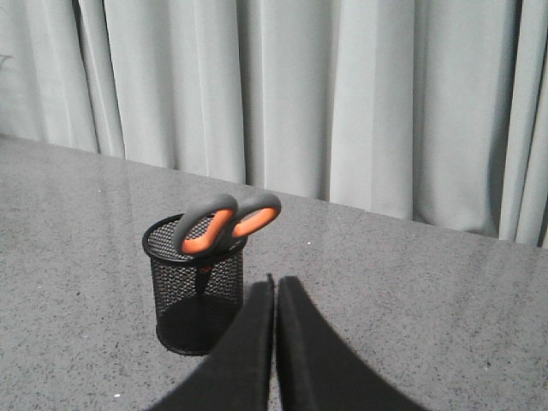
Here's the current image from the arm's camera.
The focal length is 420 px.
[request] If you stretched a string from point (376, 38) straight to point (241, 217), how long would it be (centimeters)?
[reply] 36.8 centimeters
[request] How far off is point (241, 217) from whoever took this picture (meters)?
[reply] 0.307 meters
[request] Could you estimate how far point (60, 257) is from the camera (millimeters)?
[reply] 501 millimeters
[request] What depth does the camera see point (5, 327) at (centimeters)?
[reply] 38.7 centimeters
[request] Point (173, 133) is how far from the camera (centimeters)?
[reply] 79.7 centimeters
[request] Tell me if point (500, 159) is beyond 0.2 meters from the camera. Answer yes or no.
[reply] yes
